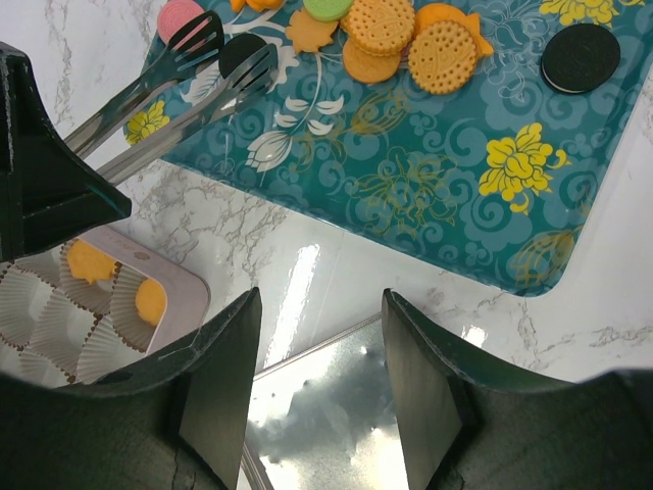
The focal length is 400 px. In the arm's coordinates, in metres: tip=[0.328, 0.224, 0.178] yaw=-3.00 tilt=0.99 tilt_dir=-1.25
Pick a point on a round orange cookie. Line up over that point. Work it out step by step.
Round orange cookie: pixel (382, 25)
Where the gripper would land: (377, 294)
Error right in the picture ≈ 0.014 m
Error up in the picture ≈ 0.188 m
Picture right, in the arm's axes = (cos(yaw), sin(yaw)) = (cos(-3.00), sin(-3.00)) = (-0.990, -0.141)
Picture up, in the arm's axes = (-sin(yaw), cos(yaw)) = (0.141, -0.990)
Move = error right × picture right + error up × picture up = 0.014 × (-0.990, -0.141) + 0.188 × (0.141, -0.990) = (0.013, -0.188) m
Target = tip + move = (0.328, 0.224) + (0.013, -0.188) = (0.341, 0.036) m
Distance to move = √(0.013² + (-0.188)²) = 0.188 m
Lined up before the move (within 0.02 m)? 0.188 ≥ 0.02, so no
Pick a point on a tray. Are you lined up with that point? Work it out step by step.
Tray: pixel (384, 160)
Where the gripper would land: (377, 294)
Error right in the picture ≈ 0.008 m
Error up in the picture ≈ 0.102 m
Picture right, in the arm's axes = (cos(yaw), sin(yaw)) = (cos(-3.00), sin(-3.00)) = (-0.990, -0.141)
Picture up, in the arm's axes = (-sin(yaw), cos(yaw)) = (0.141, -0.990)
Move = error right × picture right + error up × picture up = 0.008 × (-0.990, -0.141) + 0.102 × (0.141, -0.990) = (0.006, -0.102) m
Target = tip + move = (0.328, 0.224) + (0.006, -0.102) = (0.334, 0.122) m
Distance to move = √(0.006² + (-0.102)²) = 0.102 m
Lined up (within 0.02 m)? 0.102 ≥ 0.02, so no
